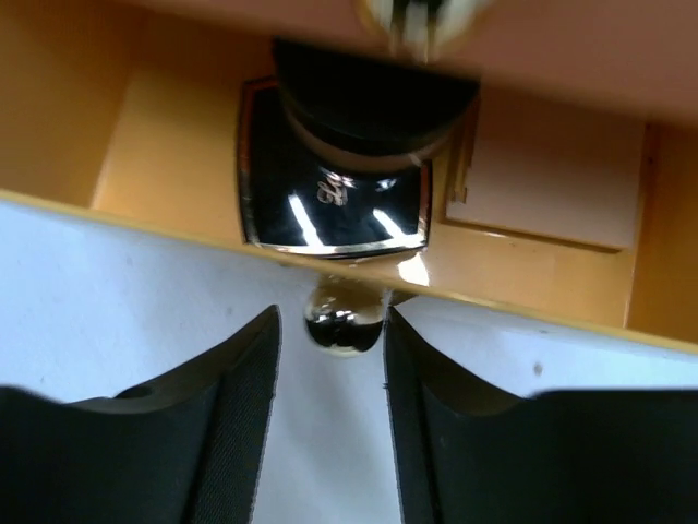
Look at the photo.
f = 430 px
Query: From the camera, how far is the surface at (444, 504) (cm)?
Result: 6.5 cm
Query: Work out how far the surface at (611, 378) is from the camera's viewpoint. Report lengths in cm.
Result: 25.3 cm
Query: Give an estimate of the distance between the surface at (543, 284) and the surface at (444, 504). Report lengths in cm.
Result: 20.9 cm
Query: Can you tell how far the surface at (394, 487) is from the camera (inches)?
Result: 9.7 in
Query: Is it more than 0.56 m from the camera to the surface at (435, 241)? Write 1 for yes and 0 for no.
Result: 0
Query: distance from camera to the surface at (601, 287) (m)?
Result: 0.247 m
